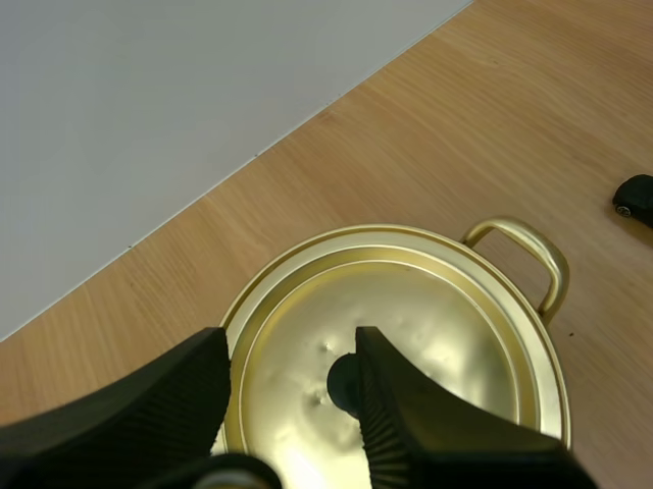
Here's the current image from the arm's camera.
How far away from the viewer does the spot at pixel (x=626, y=166) sit? Write numbers in words.
Twenty-eight centimetres
Need to know the nearer one: the spot at pixel (x=543, y=133) or the spot at pixel (x=338, y=428).
The spot at pixel (x=338, y=428)
What's the z-distance of the spot at pixel (x=244, y=256) from the camera? Write numbers in words.
Thirty-two centimetres
Distance of the spot at pixel (x=154, y=33) from the lens? Write numbers in words.
Twenty-four centimetres
The spot at pixel (x=566, y=326) is how far from the camera? Write numbers in words.
Twenty-four centimetres
Calculate the distance from the spot at pixel (x=154, y=33) to the spot at pixel (x=543, y=133). Write numbers in words.
Twenty-eight centimetres
